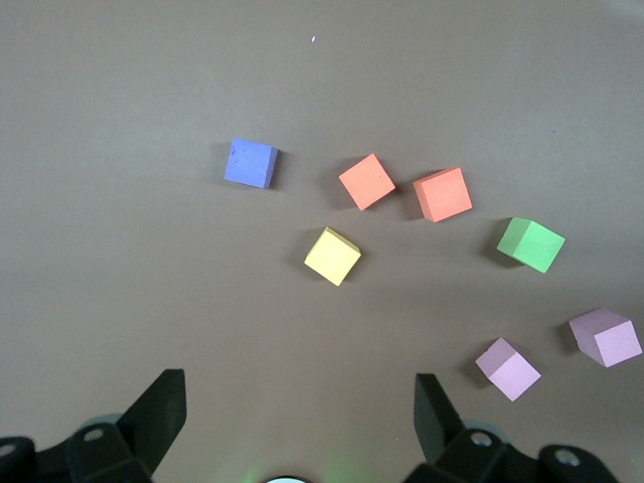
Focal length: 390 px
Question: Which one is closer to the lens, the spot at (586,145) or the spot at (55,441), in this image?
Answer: The spot at (586,145)

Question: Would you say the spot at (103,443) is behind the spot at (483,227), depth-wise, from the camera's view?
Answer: No

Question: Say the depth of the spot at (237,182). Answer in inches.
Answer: Approx. 24.7 in

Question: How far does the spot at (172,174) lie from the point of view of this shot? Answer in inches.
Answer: Approx. 24.7 in

